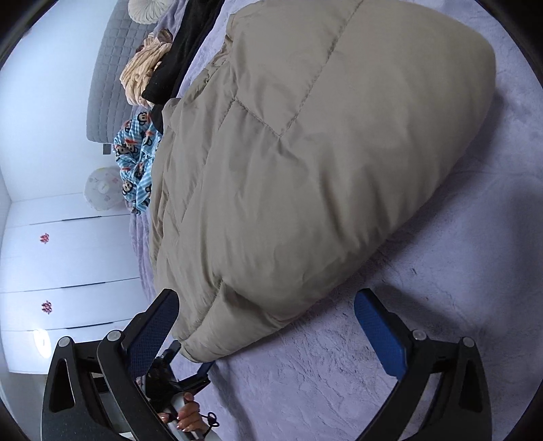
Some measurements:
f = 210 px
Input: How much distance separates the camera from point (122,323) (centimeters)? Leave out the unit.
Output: 132.9
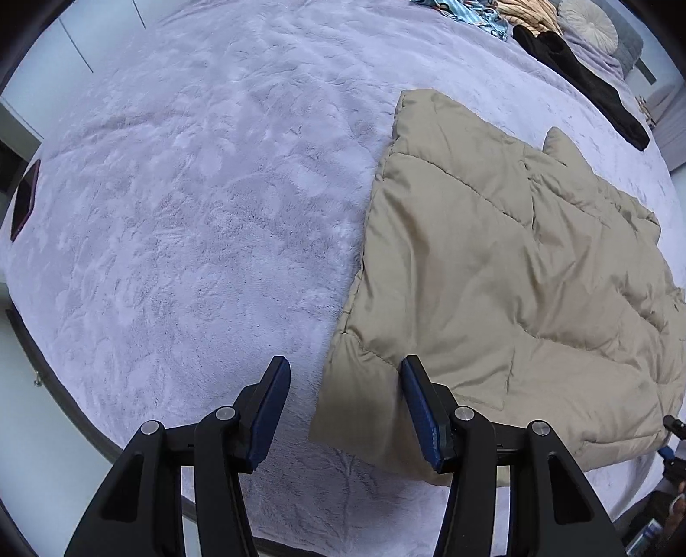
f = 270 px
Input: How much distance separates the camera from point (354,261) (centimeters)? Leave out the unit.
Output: 17.5
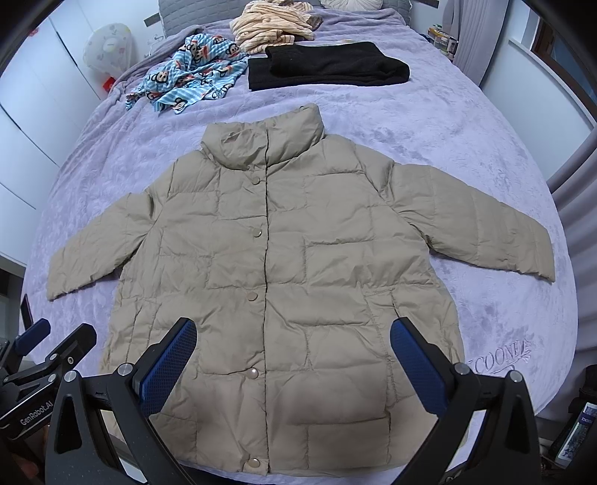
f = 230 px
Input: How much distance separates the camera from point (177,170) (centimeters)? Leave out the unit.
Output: 38.2
